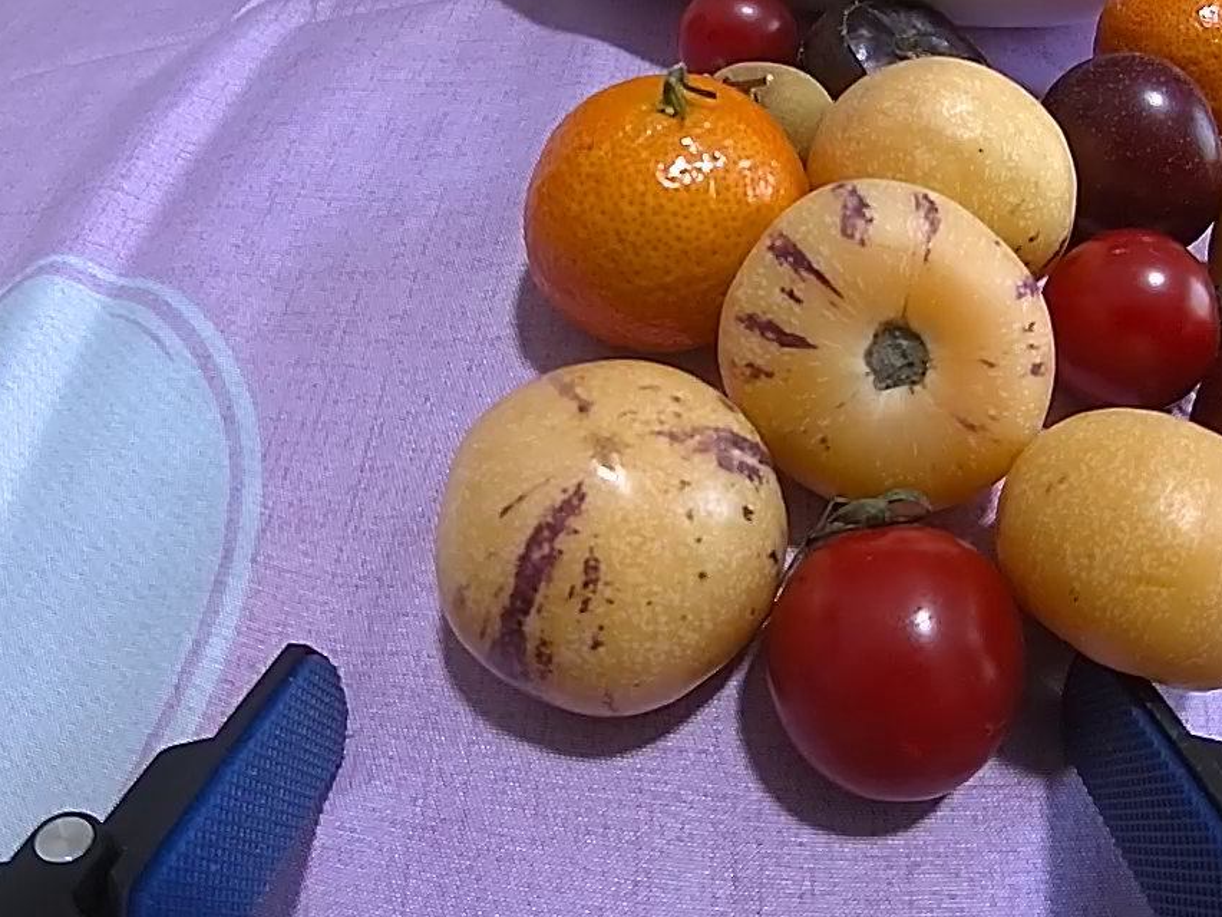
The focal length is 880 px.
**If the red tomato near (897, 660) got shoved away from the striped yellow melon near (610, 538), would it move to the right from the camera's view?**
Yes.

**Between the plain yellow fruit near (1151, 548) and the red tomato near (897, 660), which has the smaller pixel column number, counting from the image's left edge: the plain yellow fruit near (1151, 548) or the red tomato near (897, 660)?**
The red tomato.

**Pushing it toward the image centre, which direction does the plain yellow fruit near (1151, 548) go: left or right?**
Left.

